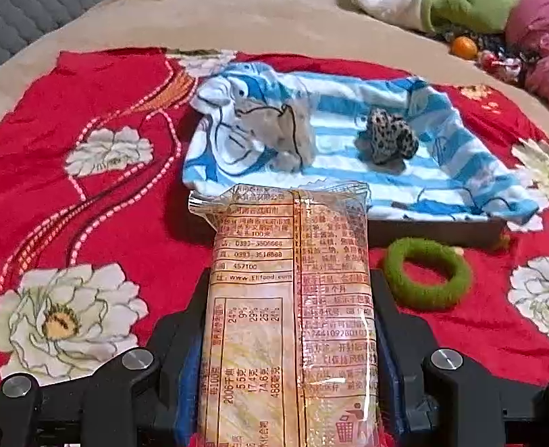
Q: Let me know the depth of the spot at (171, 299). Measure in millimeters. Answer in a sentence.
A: The camera is separated from the spot at (171, 299) by 295 millimeters.
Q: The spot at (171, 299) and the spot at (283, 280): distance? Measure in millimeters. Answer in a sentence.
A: From the spot at (171, 299) to the spot at (283, 280) it is 215 millimeters.
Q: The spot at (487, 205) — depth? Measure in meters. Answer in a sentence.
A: The spot at (487, 205) has a depth from the camera of 0.386 meters.
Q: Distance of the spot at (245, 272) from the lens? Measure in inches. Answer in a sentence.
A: The range from the camera to the spot at (245, 272) is 4.0 inches.
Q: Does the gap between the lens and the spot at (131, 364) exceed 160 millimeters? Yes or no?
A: no
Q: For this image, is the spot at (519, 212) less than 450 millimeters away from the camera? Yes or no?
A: yes
